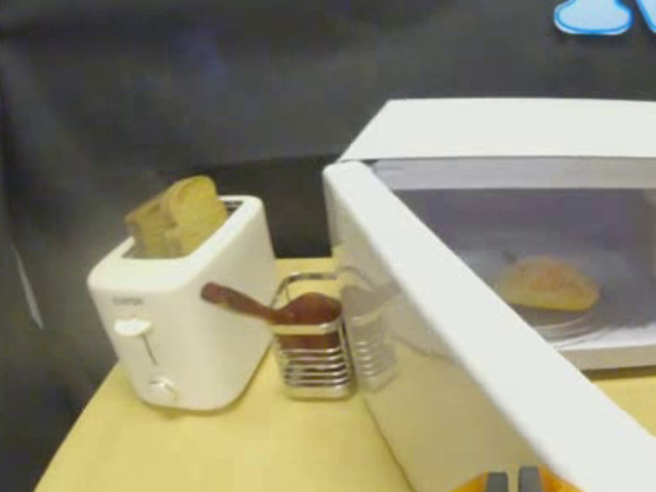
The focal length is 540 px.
what is distance between pixel (219, 409) and pixel (299, 150)
a) 0.434 m b) 0.189 m c) 0.286 m
a
How far is pixel (289, 296) from me, looking through this camera?
a) 0.330 m b) 0.566 m
b
What is the distance between pixel (623, 230) and pixel (179, 205), measured point to point?
a) 0.208 m b) 0.129 m c) 0.335 m d) 0.539 m
d
